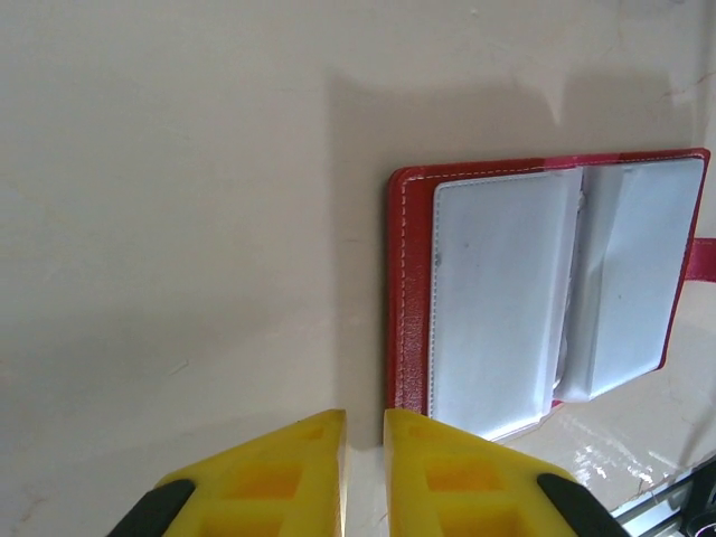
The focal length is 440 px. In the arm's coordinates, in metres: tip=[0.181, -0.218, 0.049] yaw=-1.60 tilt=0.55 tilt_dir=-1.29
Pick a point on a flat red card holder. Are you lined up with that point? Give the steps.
Flat red card holder: pixel (408, 303)
Going straight down, the gripper lands at: (303, 364)
Error right in the picture ≈ 0.030 m
Error up in the picture ≈ 0.015 m
Picture right, in the arm's axes = (cos(yaw), sin(yaw)) = (cos(-1.60), sin(-1.60)) = (-0.029, -1.000)
Picture up, in the arm's axes = (-sin(yaw), cos(yaw)) = (1.000, -0.029)
Move = error right * picture right + error up * picture up = 0.030 * (-0.029, -1.000) + 0.015 * (1.000, -0.029) = (0.014, -0.030) m
New position = tip + move = (0.181, -0.218) + (0.014, -0.030) = (0.195, -0.248) m
Length of the move = sqrt(0.014^2 + (-0.030)^2) = 0.033 m
Lined up (within 0.02 m)? 0.033 >= 0.02, so no
